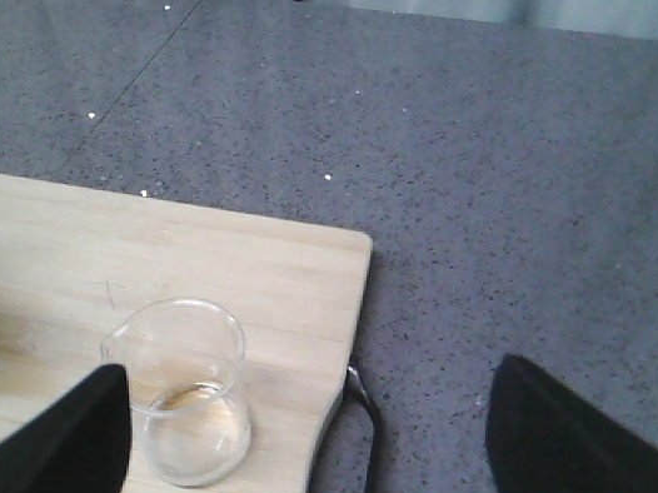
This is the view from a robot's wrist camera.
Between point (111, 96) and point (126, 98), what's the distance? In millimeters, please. 12 mm.
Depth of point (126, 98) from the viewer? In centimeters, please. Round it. 47 cm.
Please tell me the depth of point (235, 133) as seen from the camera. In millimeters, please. 440 mm.
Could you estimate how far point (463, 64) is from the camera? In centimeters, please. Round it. 52 cm.
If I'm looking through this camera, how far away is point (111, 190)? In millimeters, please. 392 mm.
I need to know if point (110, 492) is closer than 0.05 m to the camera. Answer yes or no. No.
